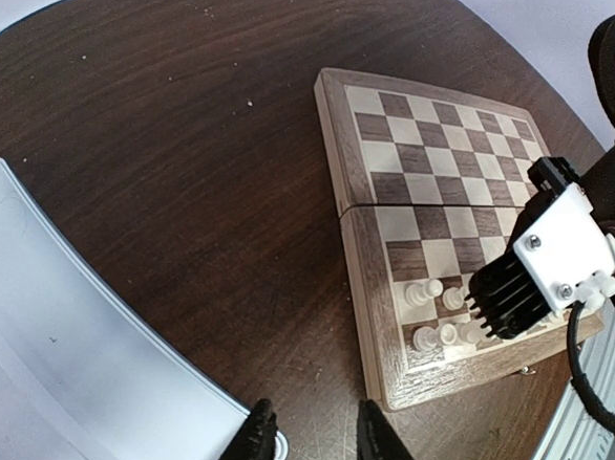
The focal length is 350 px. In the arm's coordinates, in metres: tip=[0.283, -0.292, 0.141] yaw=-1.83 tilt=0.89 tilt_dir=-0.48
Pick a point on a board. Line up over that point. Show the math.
Board: at (431, 161)
Going straight down, the gripper lands at: (264, 399)
Offset right in the image ~ 0.128 m
Offset up in the image ~ 0.187 m
Image right, in the arm's axes = (cos(yaw), sin(yaw)) = (cos(-1.83), sin(-1.83)) = (-0.256, -0.967)
Image up, in the arm's axes = (-sin(yaw), cos(yaw)) = (0.967, -0.256)
Move = offset right * image right + offset up * image up = 0.128 * (-0.256, -0.967) + 0.187 * (0.967, -0.256) = (0.148, -0.172) m
Target = tip + move = (0.283, -0.292) + (0.148, -0.172) = (0.431, -0.464) m
Distance to move = sqrt(0.148**2 + (-0.172)**2) = 0.227 m
Already lined up (within 0.02 m)? 0.227 >= 0.02, so no
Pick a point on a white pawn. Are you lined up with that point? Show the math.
White pawn: at (420, 292)
Going straight down, the gripper lands at: (264, 399)
Offset right in the image ~ 0.101 m
Offset up in the image ~ 0.071 m
Image right, in the arm's axes = (cos(yaw), sin(yaw)) = (cos(-1.83), sin(-1.83)) = (-0.256, -0.967)
Image up, in the arm's axes = (-sin(yaw), cos(yaw)) = (0.967, -0.256)
Move = offset right * image right + offset up * image up = 0.101 * (-0.256, -0.967) + 0.071 * (0.967, -0.256) = (0.043, -0.116) m
Target = tip + move = (0.283, -0.292) + (0.043, -0.116) = (0.326, -0.408) m
Distance to move = sqrt(0.043**2 + (-0.116)**2) = 0.124 m
Lined up (within 0.02 m)? 0.124 >= 0.02, so no
